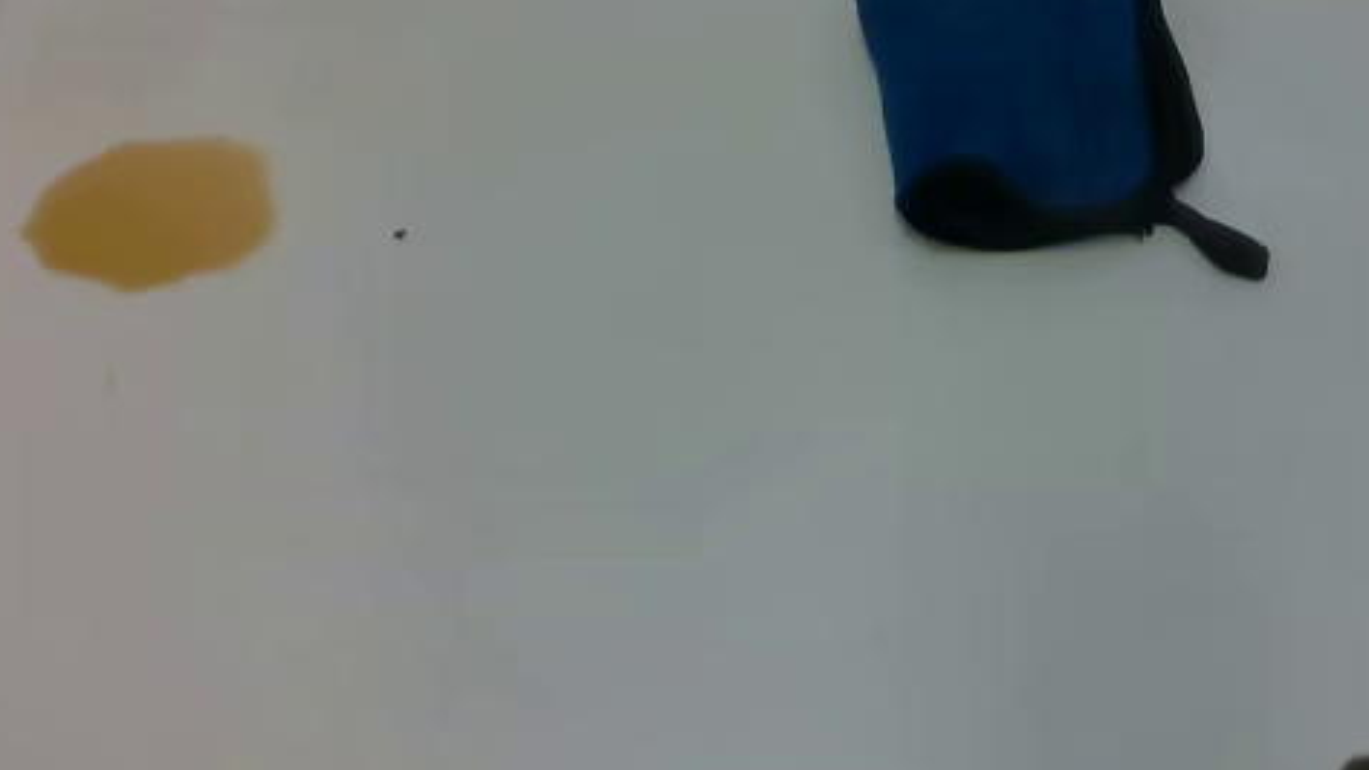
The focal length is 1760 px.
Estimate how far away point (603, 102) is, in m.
0.624
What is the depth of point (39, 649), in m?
0.515
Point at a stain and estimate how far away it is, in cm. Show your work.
Location: (140, 218)
Edges: (26, 224), (272, 207)
Apparent span = √((272 − 26)² + (224 − 207)²) = 247 px
Real span ≈ 8.1 cm
Distance from the camera = focal length × real span ÷ apparent span = 1760 × 8.1 ÷ 247 = 57.7 cm
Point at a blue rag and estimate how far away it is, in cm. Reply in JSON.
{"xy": [1040, 111], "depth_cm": 60.2}
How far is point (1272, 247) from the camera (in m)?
0.592
